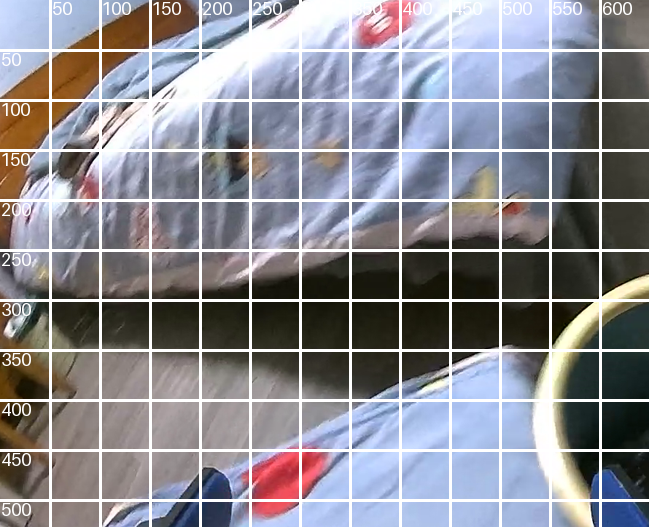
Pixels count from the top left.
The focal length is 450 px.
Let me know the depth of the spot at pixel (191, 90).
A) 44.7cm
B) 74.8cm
B)
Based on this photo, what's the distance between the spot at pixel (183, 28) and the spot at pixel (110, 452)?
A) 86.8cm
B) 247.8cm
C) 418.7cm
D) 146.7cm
B)
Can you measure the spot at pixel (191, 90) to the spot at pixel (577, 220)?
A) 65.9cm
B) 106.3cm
A)
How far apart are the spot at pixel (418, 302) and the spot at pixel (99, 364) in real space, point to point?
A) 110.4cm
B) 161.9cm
A)
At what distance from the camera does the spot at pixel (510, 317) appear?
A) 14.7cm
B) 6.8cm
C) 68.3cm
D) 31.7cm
C)
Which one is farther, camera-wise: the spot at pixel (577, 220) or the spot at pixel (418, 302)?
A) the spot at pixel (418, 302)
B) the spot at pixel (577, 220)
A)
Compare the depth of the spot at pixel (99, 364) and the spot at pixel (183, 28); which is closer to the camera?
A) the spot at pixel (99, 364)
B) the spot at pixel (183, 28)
A)
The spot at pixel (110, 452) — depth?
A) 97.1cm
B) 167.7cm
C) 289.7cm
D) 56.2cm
A)
